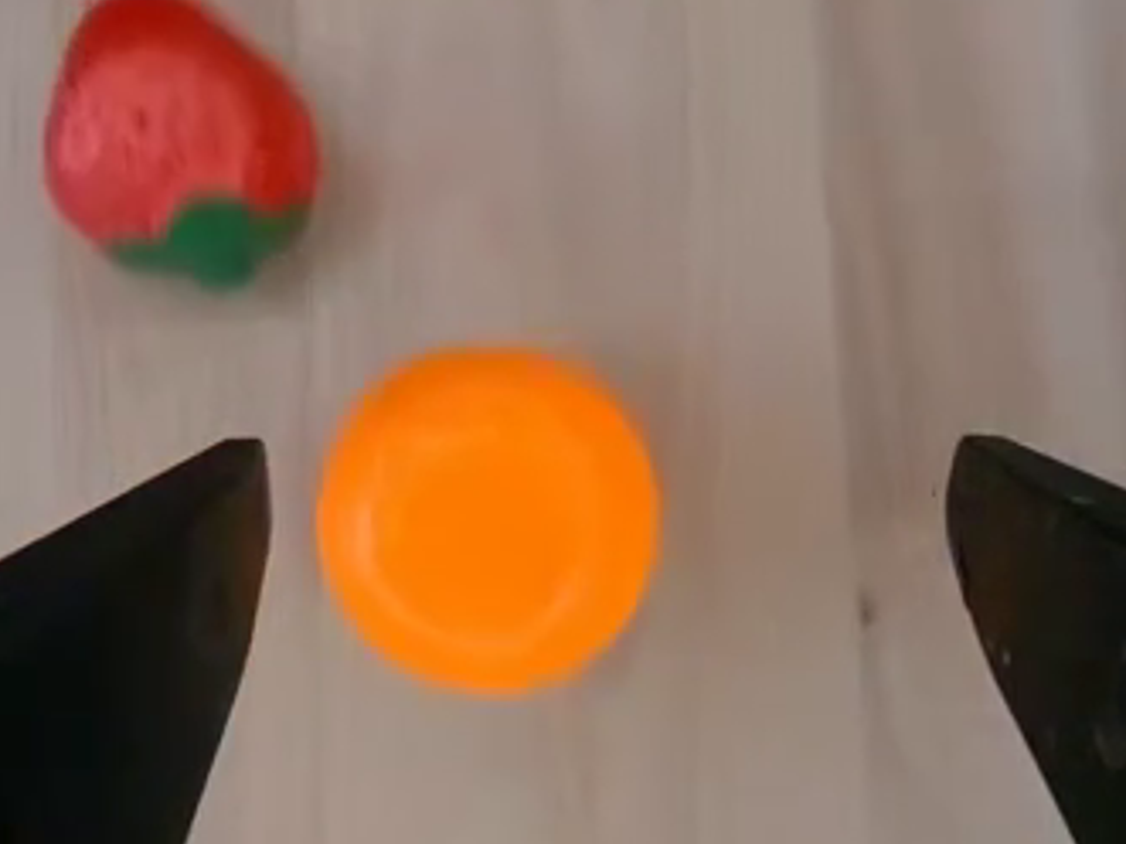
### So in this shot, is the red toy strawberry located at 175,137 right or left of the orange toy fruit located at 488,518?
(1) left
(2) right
1

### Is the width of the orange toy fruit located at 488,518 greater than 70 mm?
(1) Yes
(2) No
2

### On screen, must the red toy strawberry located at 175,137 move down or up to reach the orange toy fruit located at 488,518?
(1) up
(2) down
2

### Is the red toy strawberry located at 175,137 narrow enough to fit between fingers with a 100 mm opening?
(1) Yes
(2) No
1

